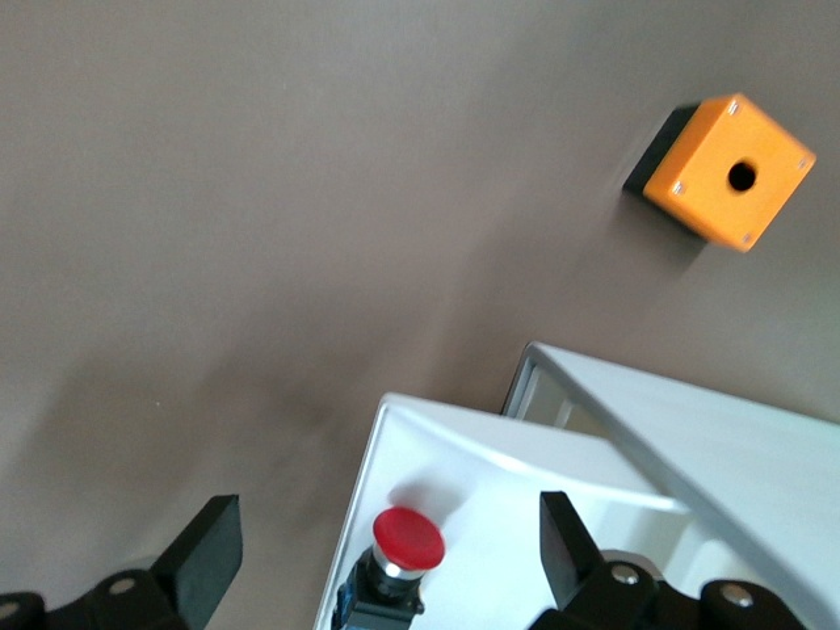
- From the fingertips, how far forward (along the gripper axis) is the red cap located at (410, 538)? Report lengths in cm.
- 7.6 centimeters
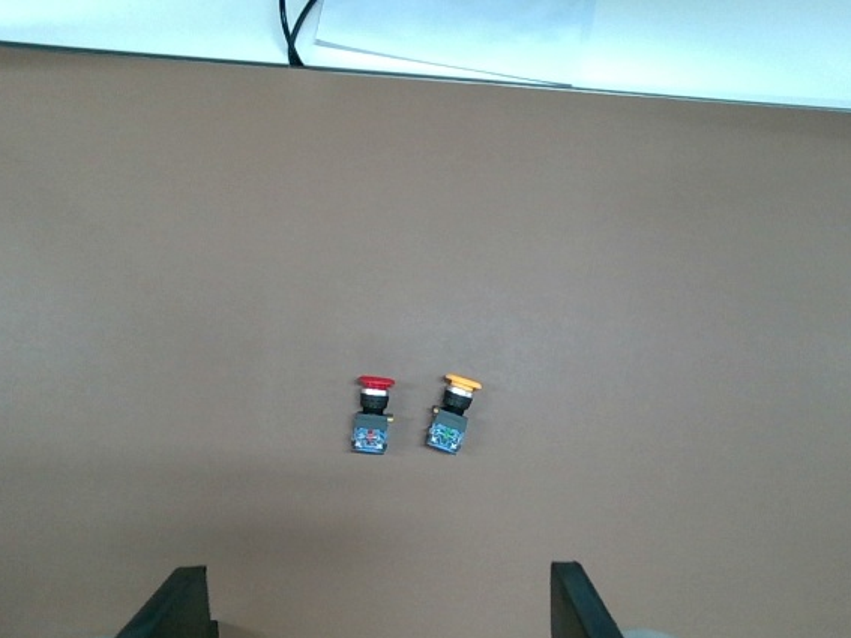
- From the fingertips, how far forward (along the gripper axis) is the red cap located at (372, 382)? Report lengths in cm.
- 43.0 centimeters
